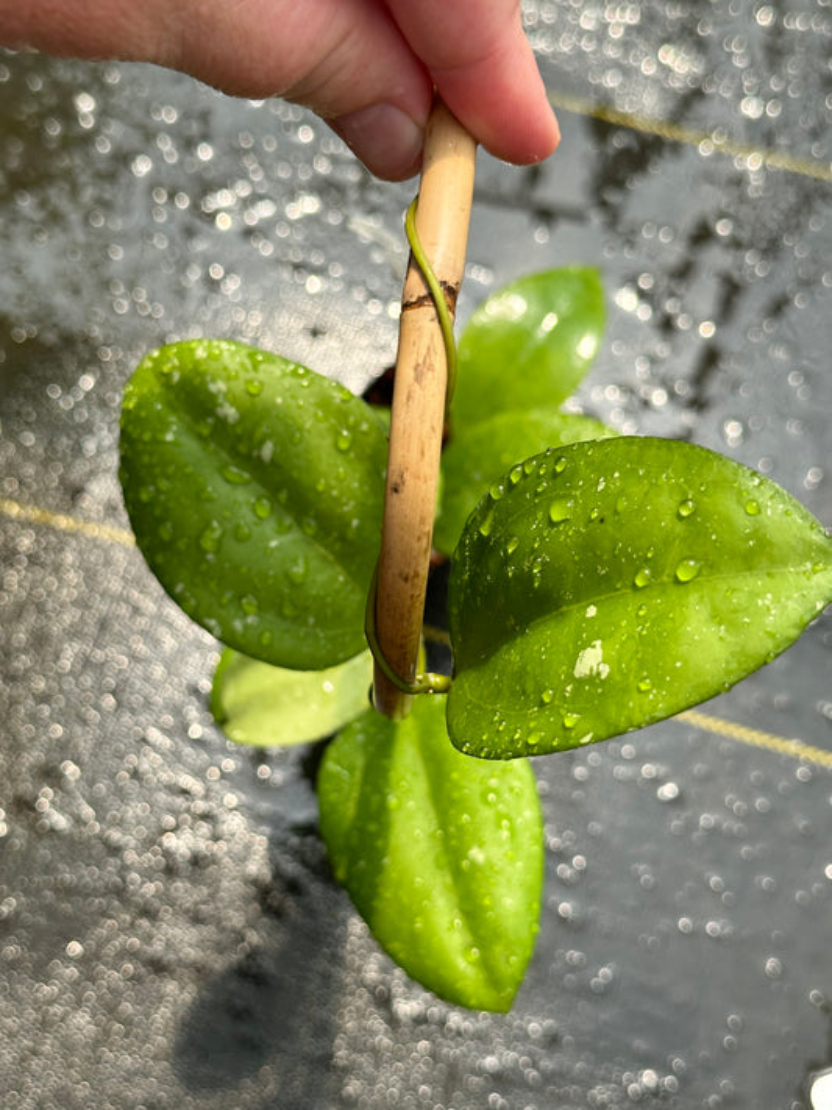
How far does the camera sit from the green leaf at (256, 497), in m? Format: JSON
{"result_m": 0.33}
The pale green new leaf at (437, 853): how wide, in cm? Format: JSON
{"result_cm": 5}
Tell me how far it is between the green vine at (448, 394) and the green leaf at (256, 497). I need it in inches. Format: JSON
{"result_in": 2}
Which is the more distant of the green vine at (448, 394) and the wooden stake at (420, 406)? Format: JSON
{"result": "green vine"}
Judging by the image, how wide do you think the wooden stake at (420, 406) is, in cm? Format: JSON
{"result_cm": 1}
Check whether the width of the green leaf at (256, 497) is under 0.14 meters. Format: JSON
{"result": true}
